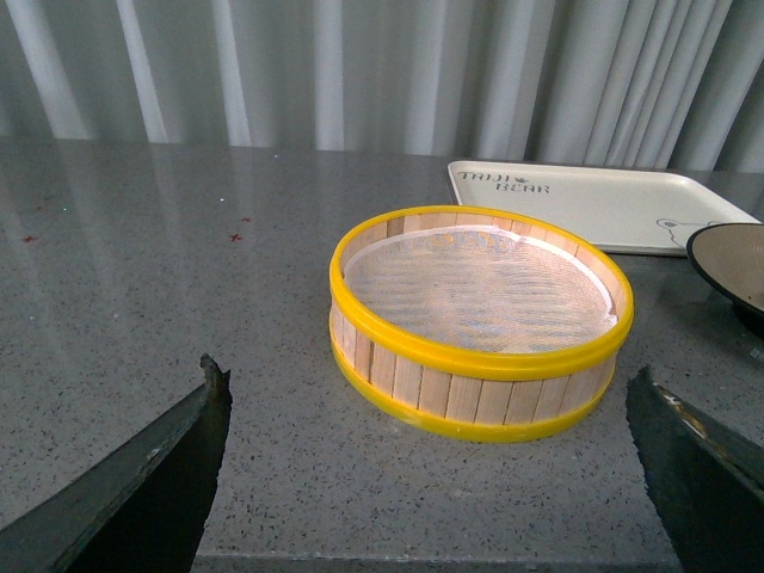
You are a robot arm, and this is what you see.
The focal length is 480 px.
### In the left-right direction, how far is the round yellow-rimmed wooden steamer basket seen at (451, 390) from the fingers?
1) left by 3.3 cm
2) right by 3.3 cm
2)

### Forward distance along the approach axis, fingertips to the round yellow-rimmed wooden steamer basket?
1) 6.9 cm
2) 13.6 cm
2)

